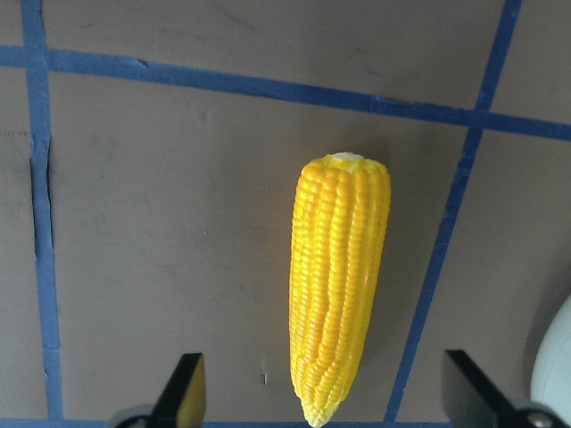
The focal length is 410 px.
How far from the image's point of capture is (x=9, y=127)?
8.33 inches

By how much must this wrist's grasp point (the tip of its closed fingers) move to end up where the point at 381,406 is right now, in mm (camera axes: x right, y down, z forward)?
(58, 88, 153)

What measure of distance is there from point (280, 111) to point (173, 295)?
0.430ft

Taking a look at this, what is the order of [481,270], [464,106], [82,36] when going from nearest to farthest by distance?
[82,36] < [464,106] < [481,270]

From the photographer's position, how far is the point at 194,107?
219 mm

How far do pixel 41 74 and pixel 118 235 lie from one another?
0.093m

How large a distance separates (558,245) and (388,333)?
13.0cm

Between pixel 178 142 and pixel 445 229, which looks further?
pixel 445 229

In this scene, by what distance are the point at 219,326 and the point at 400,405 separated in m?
0.156

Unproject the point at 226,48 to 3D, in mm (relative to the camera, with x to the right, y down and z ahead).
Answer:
(-32, -84, 211)

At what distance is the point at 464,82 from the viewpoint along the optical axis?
0.764 feet

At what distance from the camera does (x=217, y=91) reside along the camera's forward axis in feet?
0.716

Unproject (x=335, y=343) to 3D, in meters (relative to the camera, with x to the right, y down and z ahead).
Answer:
(0.026, 0.073, 0.231)

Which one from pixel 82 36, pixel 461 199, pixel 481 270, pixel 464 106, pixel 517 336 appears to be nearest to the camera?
pixel 82 36

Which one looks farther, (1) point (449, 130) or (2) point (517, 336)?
(2) point (517, 336)

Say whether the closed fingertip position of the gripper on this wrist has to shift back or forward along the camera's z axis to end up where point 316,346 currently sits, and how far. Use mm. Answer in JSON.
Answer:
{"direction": "forward", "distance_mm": 74}

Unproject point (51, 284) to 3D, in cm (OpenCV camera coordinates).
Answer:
(-14.2, 4.3, 24.5)

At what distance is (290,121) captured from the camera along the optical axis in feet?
0.751

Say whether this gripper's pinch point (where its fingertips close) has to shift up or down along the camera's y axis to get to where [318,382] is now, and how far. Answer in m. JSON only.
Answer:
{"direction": "down", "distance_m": 0.042}

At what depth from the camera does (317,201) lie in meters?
0.208

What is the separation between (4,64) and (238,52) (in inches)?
4.50

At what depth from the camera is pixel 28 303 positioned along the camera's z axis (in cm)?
24.7

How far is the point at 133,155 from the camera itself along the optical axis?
22.4cm

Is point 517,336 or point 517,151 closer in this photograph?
point 517,151

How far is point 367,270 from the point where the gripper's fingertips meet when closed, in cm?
7.0

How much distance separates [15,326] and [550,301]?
35.9cm

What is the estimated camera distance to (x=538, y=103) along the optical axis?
0.243 meters
